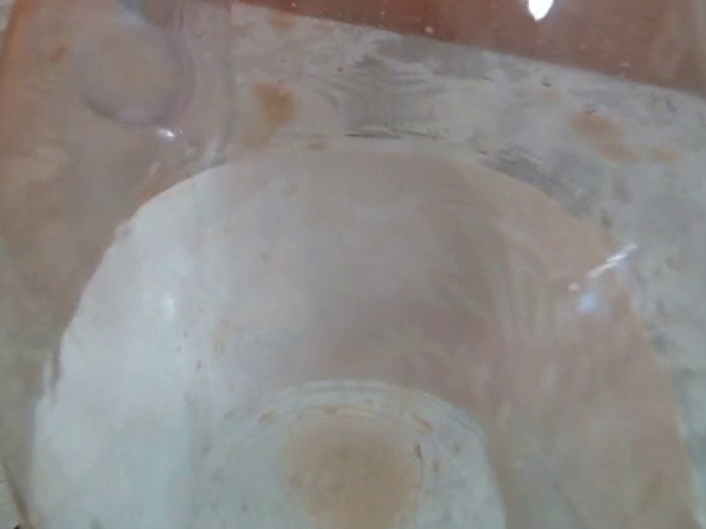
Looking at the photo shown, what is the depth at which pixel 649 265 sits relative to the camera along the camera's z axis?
0.243 meters

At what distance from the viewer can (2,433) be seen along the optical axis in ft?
0.761

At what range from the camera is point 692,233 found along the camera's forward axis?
0.267 metres

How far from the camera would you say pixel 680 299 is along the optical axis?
0.240 meters

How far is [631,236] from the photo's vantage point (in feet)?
0.813

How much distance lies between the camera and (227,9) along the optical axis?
24.5cm

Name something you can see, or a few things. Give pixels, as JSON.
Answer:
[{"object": "clear bottle", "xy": [388, 224]}]
